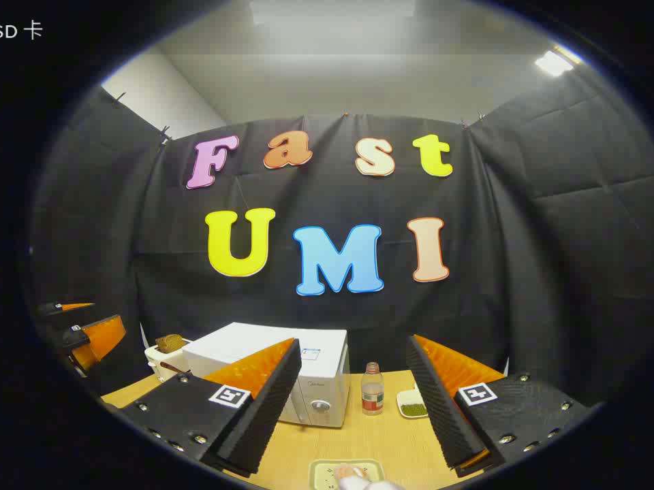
Estimate the distance from the camera to the spot at pixel 392,260. Report lengths in centimetres.
83.9 cm.

I'd like the distance from the camera to the spot at pixel 308,234. Report lengths in centimetres.
86.8 cm.

Need depth of the spot at pixel 352,412 from the camera. Report lengths in centimetres.
44.5 cm.

For my depth test, please say which of the spot at pixel 501,243 and the spot at pixel 246,190 is the farther object.
The spot at pixel 246,190.

How far does the camera sit from the spot at pixel 236,195, in centimetres?
90.0 cm.

what is distance between the spot at pixel 246,190 and the spot at pixel 308,234
Report lengths in centimetres.
37.2 cm.

Give me the direct distance from the spot at pixel 402,338 to the spot at pixel 392,260. Report lengths in centimetres.
37.8 cm.

Please determine how far apart the spot at pixel 236,195 and the spot at pixel 501,243 are. Report lengths in centimetres.
117.4 cm.

